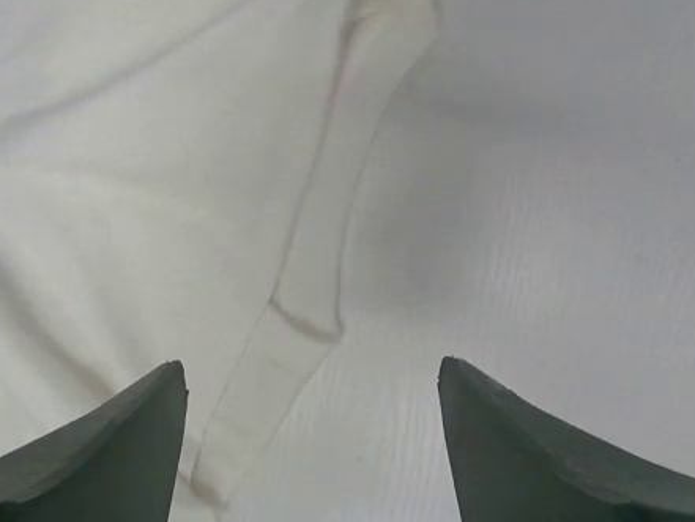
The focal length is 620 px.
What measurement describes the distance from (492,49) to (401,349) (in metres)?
0.138

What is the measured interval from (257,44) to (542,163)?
0.135m

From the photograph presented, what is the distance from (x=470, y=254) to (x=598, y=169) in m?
0.064

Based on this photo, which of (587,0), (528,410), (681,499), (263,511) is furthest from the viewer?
(263,511)

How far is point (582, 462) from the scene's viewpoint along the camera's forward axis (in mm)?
85

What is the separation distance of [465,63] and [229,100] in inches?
4.15

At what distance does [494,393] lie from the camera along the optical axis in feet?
0.390

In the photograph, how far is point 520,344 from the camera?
287 millimetres

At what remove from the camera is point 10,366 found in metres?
0.324

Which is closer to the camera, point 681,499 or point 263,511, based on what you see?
point 681,499

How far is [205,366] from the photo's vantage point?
1.013ft

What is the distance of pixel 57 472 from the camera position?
3.10 inches

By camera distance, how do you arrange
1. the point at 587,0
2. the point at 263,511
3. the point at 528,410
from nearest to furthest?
the point at 528,410 < the point at 587,0 < the point at 263,511

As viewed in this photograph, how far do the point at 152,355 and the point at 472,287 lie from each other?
0.539ft

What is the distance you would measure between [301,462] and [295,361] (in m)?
0.056

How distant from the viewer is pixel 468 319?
288mm

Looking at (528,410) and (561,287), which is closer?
(528,410)

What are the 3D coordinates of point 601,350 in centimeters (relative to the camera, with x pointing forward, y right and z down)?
(28.3, 11.5, 4.1)

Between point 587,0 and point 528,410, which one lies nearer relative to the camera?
point 528,410

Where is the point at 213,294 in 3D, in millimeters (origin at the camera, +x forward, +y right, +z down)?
(301, -66, 17)

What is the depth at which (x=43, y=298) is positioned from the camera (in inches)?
12.34

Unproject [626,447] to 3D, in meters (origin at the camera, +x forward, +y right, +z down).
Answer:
(0.289, 0.131, 0.088)

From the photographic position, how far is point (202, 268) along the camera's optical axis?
11.79 inches
